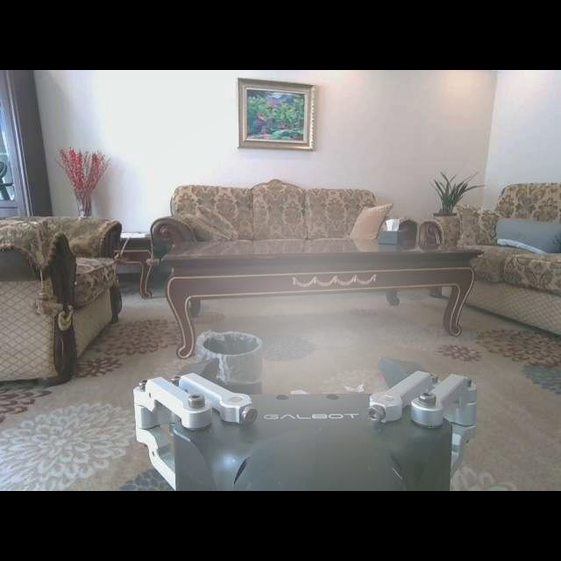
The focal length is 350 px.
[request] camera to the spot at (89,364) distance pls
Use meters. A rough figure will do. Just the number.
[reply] 1.7
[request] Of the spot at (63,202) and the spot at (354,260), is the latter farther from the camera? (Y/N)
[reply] N.
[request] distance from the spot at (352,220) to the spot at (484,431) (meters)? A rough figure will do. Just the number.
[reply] 2.7
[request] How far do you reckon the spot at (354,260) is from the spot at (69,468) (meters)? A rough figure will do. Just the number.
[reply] 1.4
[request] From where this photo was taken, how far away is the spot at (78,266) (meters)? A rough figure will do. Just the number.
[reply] 1.7
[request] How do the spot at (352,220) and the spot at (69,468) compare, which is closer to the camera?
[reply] spot at (69,468)
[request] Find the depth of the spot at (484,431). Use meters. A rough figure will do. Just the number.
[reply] 1.1
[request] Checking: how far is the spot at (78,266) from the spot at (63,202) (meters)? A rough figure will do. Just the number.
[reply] 2.2
